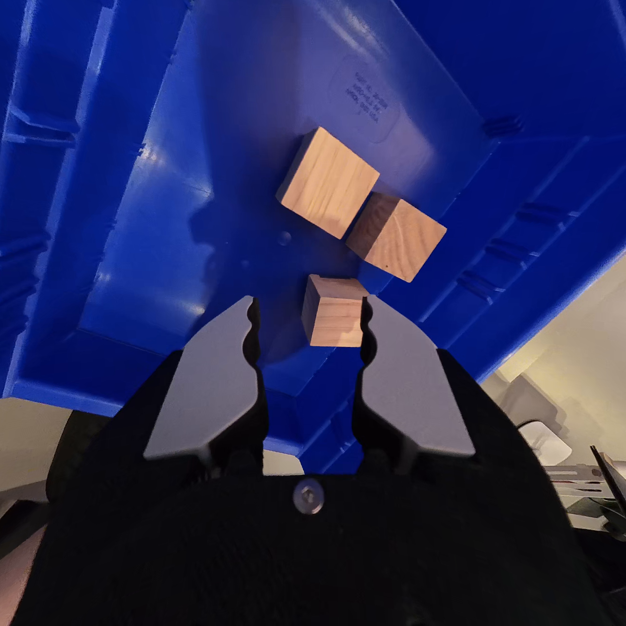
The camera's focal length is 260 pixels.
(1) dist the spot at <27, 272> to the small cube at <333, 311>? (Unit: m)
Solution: 0.15 m
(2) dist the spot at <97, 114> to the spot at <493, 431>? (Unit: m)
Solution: 0.17 m
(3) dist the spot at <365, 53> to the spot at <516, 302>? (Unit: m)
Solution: 0.15 m
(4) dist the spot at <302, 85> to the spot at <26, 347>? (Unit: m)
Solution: 0.20 m
